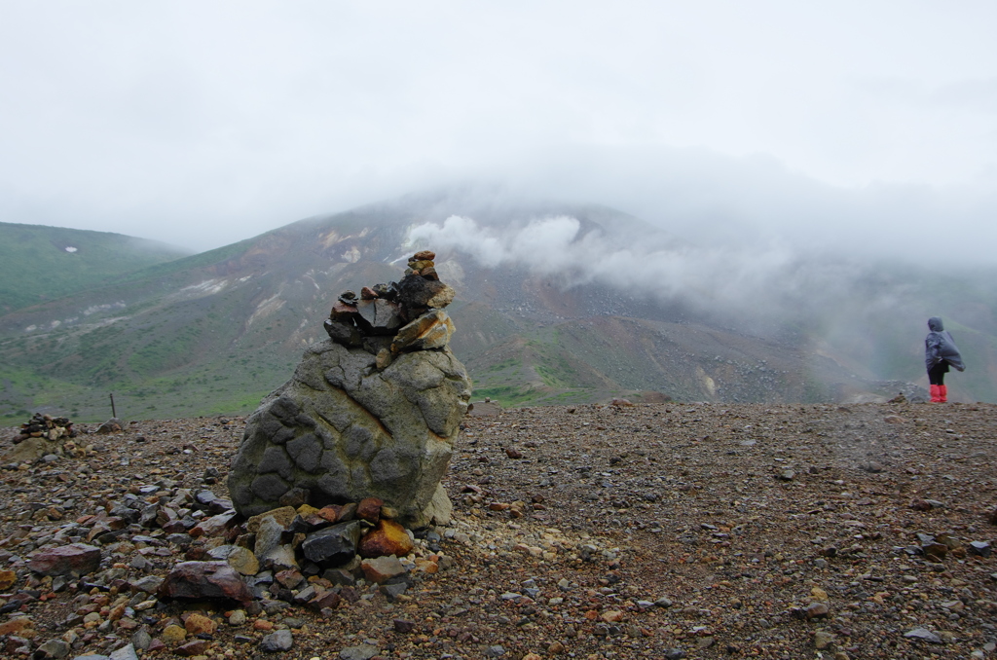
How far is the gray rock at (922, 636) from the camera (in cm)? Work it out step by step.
Edge pixels: (904, 633), (942, 642)
Real size ≈ 32.8 cm
Size in pixels = sqrt((942 - 904)^2 + (642 - 633)^2) = 39 px
Focal length ≈ 600 px
Distance = focal length * real size / size in pixels = 600 * 32.8 / 39 = 504.6 cm
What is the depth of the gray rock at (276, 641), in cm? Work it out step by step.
Edge pixels: (260, 643), (293, 641)
Real size ≈ 30.2 cm
Size in pixels = sqrt((293 - 260)^2 + (643 - 641)^2) = 33 px
Distance = focal length * real size / size in pixels = 600 * 30.2 / 33 = 549.1 cm
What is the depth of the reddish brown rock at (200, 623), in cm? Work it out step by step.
Edge pixels: (184, 624), (217, 624)
Real size ≈ 31.7 cm
Size in pixels = 217 - 184 = 33 px
Distance = focal length * real size / size in pixels = 600 * 31.7 / 33 = 576.4 cm
